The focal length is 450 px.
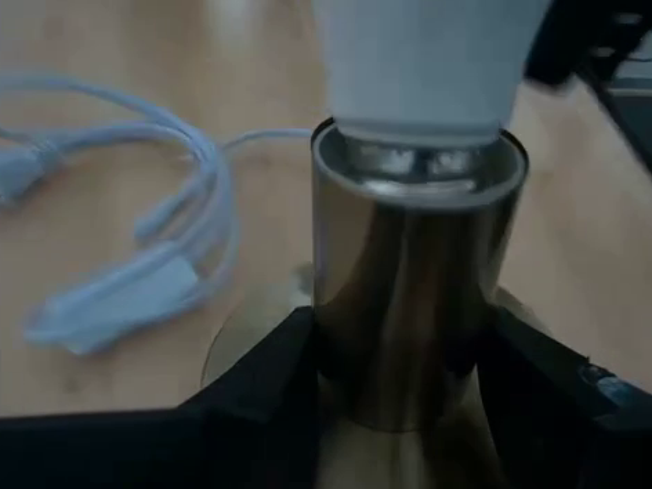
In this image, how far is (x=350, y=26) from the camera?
2.27 inches

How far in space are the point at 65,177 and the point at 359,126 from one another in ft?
0.760

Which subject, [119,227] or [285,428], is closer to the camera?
[285,428]

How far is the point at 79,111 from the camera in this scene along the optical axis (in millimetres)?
273

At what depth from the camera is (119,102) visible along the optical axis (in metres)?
0.281

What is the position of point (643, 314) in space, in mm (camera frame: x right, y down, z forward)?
(197, 43, 262)

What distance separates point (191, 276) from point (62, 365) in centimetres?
6.5

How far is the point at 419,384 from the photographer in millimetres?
90

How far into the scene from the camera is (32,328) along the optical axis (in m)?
0.204

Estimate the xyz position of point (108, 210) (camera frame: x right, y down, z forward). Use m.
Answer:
(-0.113, -0.018, 0.241)

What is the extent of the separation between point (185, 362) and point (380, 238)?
0.531 feet

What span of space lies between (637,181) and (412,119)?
13.69 inches

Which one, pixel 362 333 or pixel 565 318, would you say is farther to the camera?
pixel 565 318

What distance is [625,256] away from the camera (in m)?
0.284

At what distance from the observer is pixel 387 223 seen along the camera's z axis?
7.0cm

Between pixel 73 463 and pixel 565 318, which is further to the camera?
pixel 565 318

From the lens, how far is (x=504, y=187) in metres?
0.071
